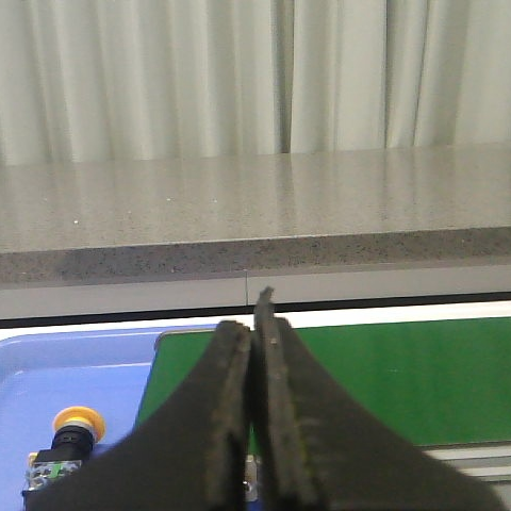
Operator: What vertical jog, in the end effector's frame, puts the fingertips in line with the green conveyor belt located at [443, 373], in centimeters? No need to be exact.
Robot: down 15cm
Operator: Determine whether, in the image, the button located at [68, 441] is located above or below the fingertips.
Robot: below
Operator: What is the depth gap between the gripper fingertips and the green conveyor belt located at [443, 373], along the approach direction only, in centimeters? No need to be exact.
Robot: 22cm
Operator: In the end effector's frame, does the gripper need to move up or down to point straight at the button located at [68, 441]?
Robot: down
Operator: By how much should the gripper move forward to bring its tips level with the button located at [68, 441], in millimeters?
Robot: 209mm
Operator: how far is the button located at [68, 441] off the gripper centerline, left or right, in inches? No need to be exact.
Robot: left 5in
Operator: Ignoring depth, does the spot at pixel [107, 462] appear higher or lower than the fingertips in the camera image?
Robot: lower
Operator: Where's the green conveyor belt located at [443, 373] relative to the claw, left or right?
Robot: right
